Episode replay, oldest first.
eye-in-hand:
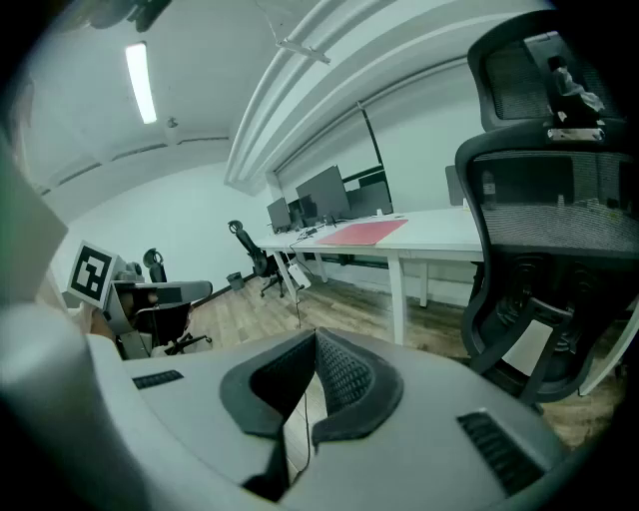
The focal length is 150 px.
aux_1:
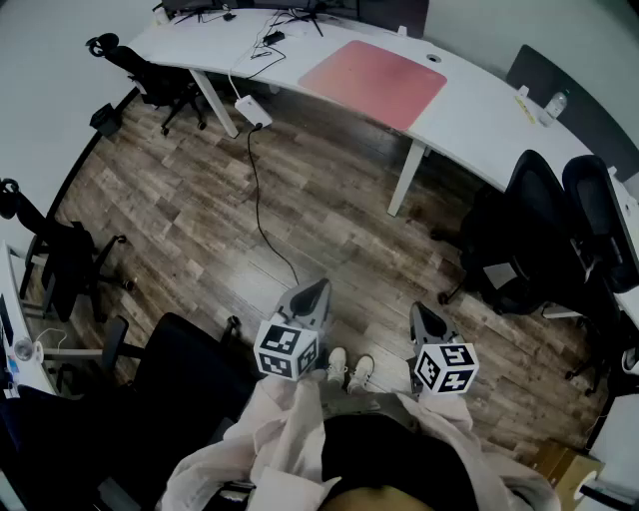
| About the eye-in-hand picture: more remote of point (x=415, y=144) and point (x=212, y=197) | Point (x=212, y=197) |
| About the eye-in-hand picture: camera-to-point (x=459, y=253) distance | 14.7 inches |
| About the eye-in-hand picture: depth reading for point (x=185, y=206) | 84.4 inches |
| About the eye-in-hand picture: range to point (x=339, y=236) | 35.4 inches |
